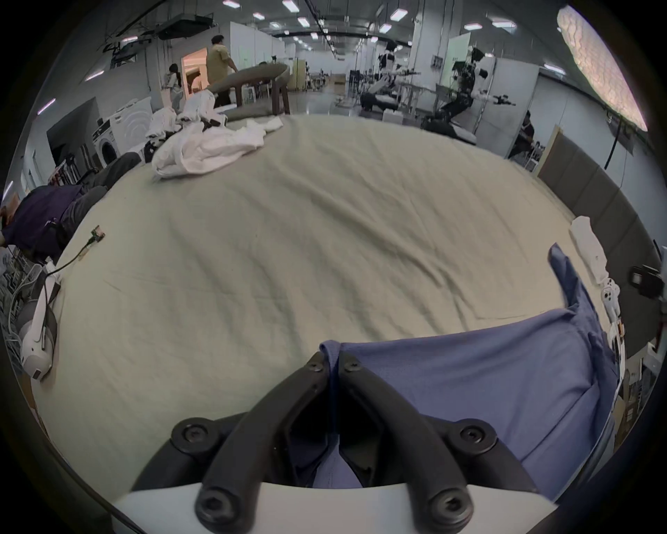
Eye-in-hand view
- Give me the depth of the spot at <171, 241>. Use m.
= 0.206
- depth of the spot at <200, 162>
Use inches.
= 12.0
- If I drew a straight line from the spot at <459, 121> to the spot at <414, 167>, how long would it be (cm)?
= 395.4
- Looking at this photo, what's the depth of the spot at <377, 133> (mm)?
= 495
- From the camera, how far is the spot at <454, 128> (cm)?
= 166.6
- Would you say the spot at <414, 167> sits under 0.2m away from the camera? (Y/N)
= N
